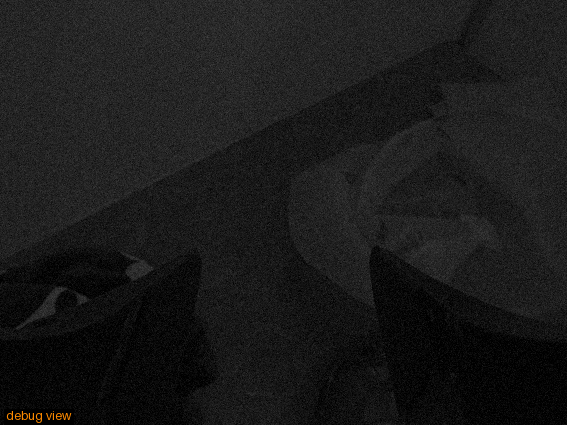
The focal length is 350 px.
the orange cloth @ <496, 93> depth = 66.8 cm
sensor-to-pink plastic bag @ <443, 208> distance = 57.9 cm
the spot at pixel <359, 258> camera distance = 36.7 cm
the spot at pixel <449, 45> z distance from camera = 76.7 cm
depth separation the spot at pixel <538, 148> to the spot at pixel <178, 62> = 6.9 cm
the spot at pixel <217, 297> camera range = 52.2 cm
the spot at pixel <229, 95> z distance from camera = 56.5 cm
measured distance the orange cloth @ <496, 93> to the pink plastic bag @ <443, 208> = 28.3 cm
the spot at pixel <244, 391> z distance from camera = 46.2 cm
